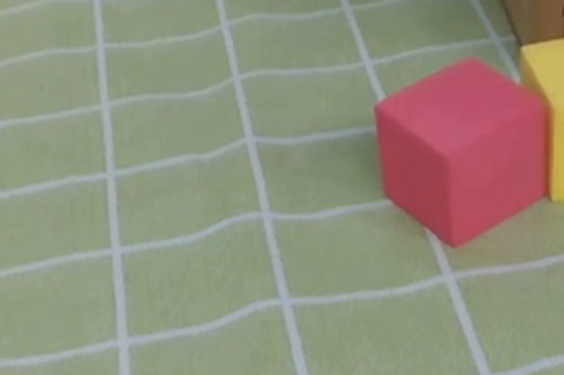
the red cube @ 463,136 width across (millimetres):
58
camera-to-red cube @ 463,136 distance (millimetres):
363
